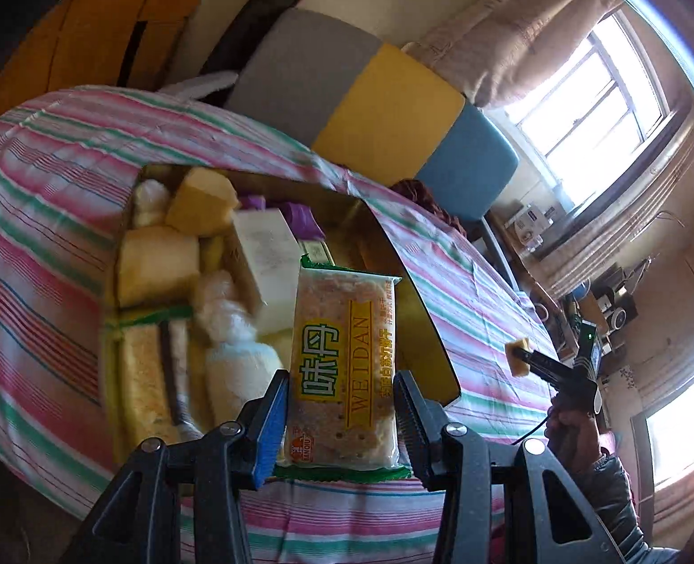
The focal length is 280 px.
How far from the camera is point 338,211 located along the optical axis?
354mm

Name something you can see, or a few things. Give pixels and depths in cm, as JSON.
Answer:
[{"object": "cracker pack", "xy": [344, 371], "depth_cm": 10.6}]

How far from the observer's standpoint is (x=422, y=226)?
1.680ft

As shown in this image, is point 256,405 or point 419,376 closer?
point 256,405

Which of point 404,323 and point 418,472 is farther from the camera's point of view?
point 404,323

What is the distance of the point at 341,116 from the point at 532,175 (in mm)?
1138

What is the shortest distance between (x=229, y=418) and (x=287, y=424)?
0.06m

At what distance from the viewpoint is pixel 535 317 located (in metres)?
0.81

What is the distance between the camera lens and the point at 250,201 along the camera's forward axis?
0.849 ft

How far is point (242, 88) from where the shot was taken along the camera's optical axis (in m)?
0.74

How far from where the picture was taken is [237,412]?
13.5cm

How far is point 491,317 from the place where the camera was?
1.728 feet

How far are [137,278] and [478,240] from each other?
63.92 inches

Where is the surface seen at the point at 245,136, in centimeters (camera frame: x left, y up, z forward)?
(17.2, 25.3, 40.4)

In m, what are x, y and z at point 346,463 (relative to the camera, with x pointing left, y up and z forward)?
(0.000, -0.070, 0.090)

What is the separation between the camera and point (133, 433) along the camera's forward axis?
0.351 feet

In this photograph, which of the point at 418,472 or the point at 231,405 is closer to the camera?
the point at 418,472

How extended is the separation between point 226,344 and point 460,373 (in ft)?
1.02
